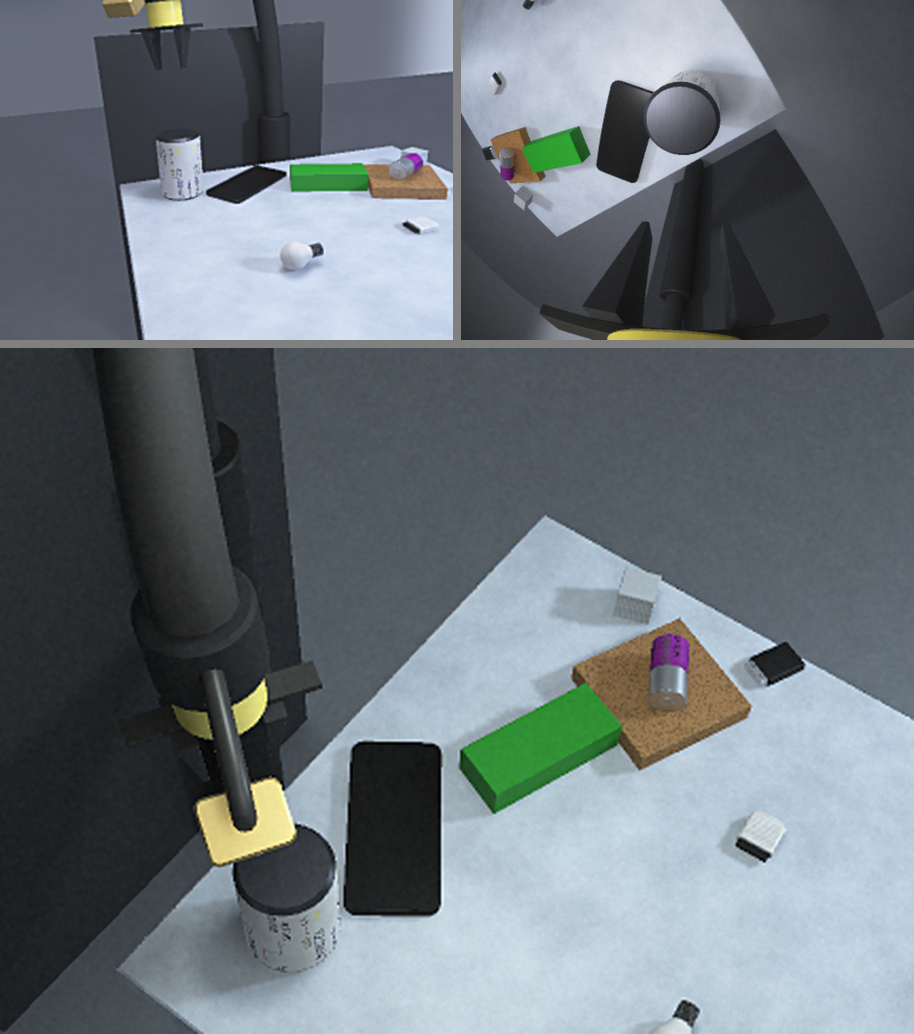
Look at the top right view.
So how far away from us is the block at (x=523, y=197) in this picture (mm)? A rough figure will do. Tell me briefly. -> I'd estimate 417 mm.
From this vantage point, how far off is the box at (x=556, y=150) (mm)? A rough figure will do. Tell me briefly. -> It's 334 mm away.
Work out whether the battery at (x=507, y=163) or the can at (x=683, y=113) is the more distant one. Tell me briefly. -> It would be the battery.
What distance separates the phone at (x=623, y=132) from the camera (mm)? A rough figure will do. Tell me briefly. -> It's about 331 mm away.
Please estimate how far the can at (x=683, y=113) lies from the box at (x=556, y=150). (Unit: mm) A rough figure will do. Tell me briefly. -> roughly 252 mm
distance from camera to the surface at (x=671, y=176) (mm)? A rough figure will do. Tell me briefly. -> Roughly 1236 mm from the viewpoint.
